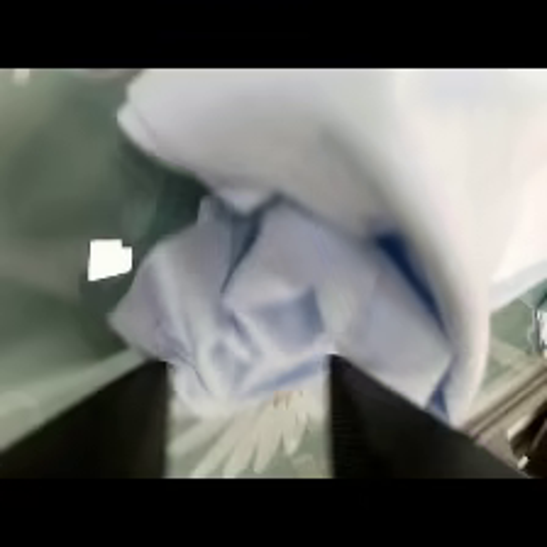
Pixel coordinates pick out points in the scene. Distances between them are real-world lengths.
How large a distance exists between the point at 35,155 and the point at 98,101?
17 mm

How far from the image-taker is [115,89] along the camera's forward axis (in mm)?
122

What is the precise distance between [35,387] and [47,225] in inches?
1.85

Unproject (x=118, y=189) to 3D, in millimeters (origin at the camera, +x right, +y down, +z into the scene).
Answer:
(-31, -22, 135)

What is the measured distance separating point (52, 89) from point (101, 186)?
2.5 cm

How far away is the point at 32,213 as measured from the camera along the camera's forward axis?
126 millimetres

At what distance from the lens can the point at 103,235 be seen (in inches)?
5.50

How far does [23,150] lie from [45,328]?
0.047 meters

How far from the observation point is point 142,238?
147 mm

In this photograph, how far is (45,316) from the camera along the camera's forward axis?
0.466 feet

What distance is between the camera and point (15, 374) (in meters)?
0.146

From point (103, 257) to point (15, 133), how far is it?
3.8 centimetres

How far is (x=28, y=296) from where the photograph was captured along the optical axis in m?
0.136

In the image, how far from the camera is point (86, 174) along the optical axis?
0.128 meters

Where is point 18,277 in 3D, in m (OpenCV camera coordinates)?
(-0.053, -0.001, 0.132)

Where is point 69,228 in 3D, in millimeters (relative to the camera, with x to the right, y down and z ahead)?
(-42, -12, 133)

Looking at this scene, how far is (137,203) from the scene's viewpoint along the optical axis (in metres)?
0.141
